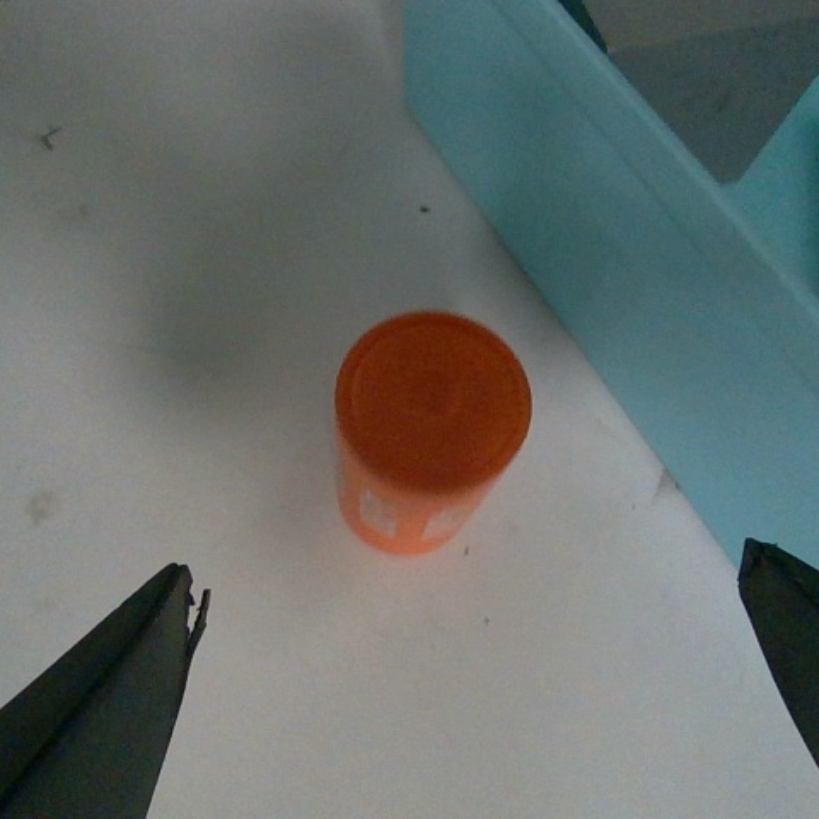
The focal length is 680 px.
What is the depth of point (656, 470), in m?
0.241
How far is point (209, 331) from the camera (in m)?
0.249
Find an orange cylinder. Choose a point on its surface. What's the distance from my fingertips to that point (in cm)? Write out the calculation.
Where the fingertips would meet: at (438, 570), depth ~ 10.0 cm
Orange cylinder: at (430, 391), depth ~ 16.0 cm
Forward = object depth - fingertip depth = 16.0 - 10.0 = 6.0 cm
Right of the fingertips ~ 0.3 cm
Down from the fingertips ~ -2.9 cm
Total distance = sqrt(forward**2 + right**2 + down**2) = sqrt(6.0**2 + 0.3**2 + (-2.9)**2) = 6.7 cm
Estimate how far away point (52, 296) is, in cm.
25.0
